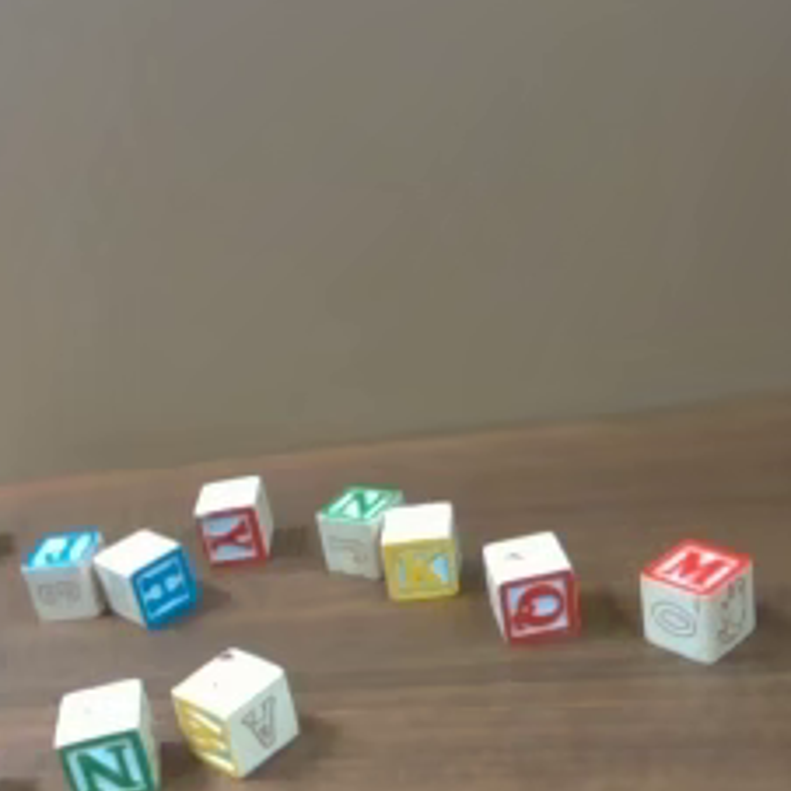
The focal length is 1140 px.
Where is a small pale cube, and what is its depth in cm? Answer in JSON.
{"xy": [106, 740], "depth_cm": 38.6}
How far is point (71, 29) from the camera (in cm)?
55.6
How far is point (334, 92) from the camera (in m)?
0.55
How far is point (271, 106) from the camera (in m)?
0.56
